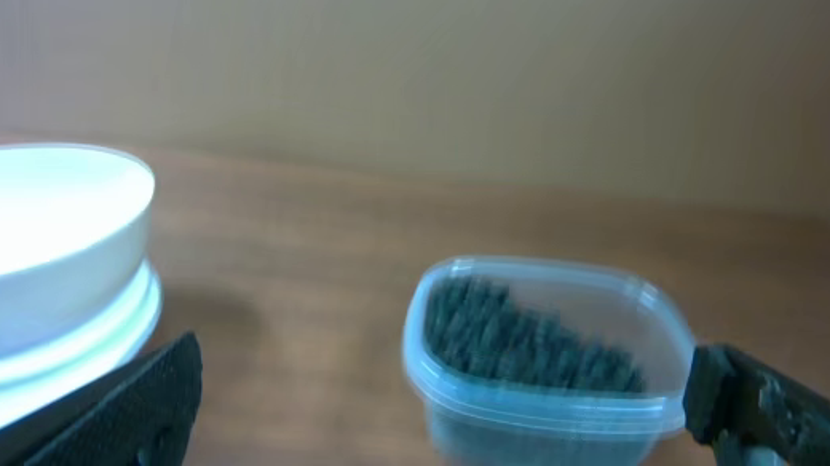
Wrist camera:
The distance separating the bowl at (48, 201) from the fingertips is 15.6 in.
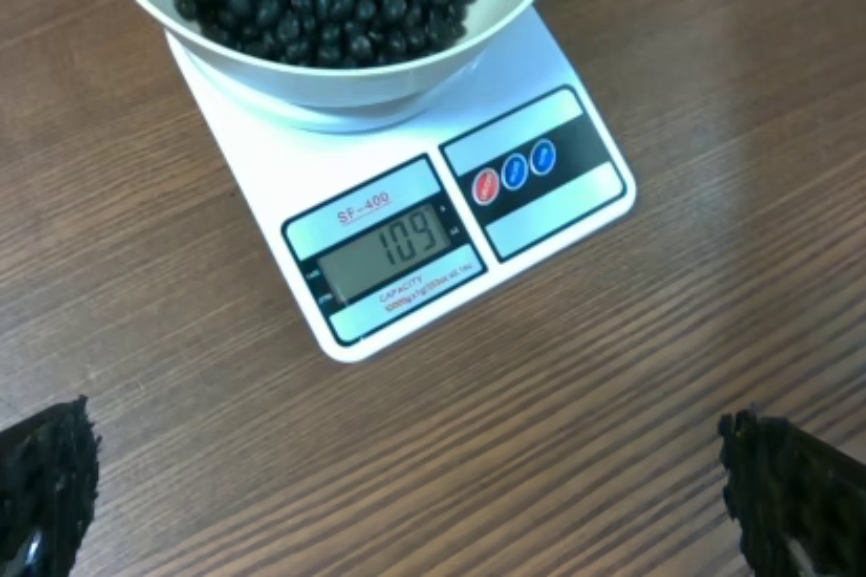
The distance separating the scale at (418, 194) from the fingertips is 7.4 in.
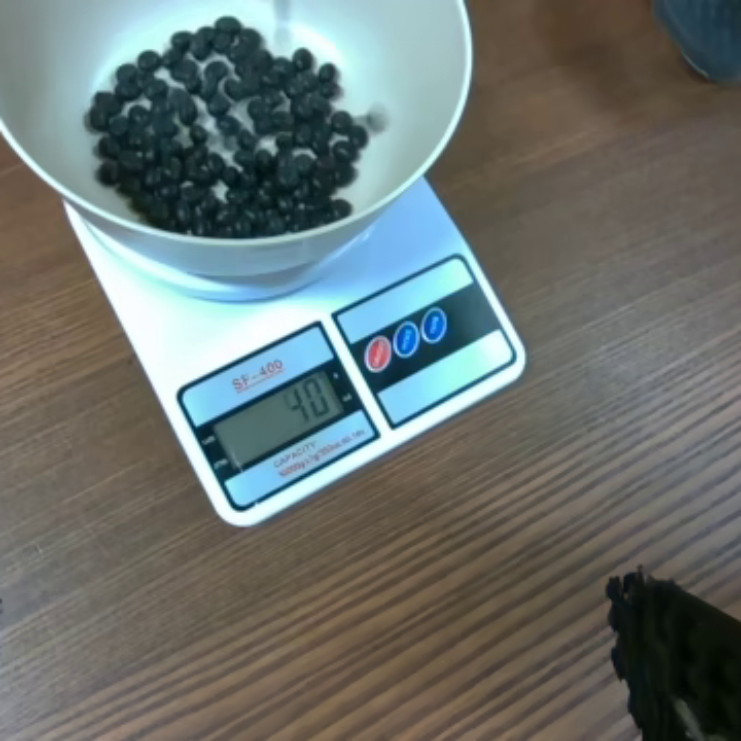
The distance separating the scale at (311, 361) from the fingertips is 7.4 in.
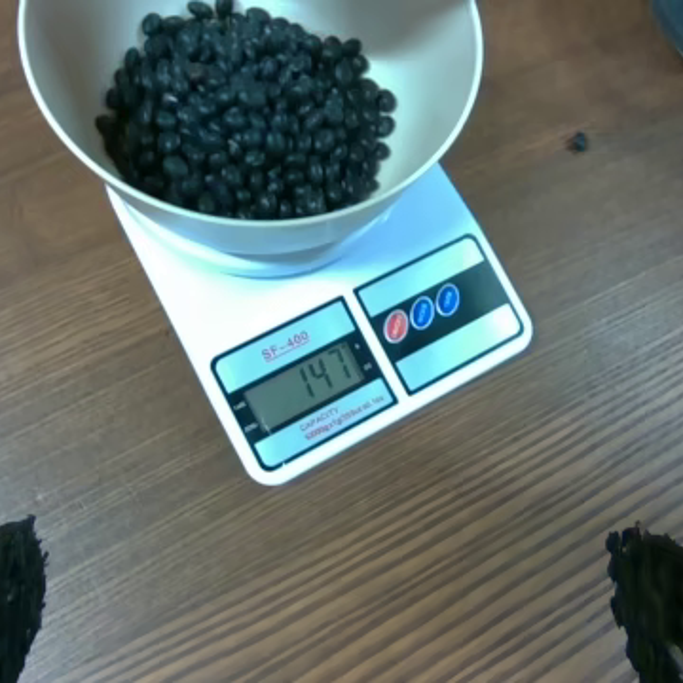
The distance separating the scale at (334, 334) from the fingertips is 7.4 in.
